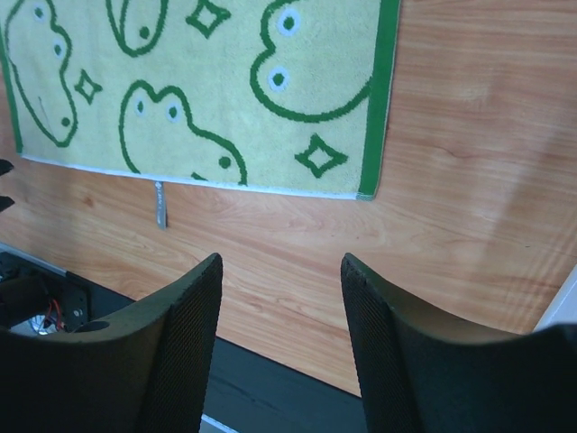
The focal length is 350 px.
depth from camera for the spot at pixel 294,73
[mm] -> 295 mm
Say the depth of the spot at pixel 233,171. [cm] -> 34.3 cm
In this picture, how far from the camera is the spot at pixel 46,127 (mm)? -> 441 mm
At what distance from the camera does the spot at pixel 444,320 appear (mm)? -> 79 mm
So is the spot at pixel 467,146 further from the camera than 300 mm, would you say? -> no
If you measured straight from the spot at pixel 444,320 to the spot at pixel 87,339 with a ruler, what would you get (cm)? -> 7.3 cm
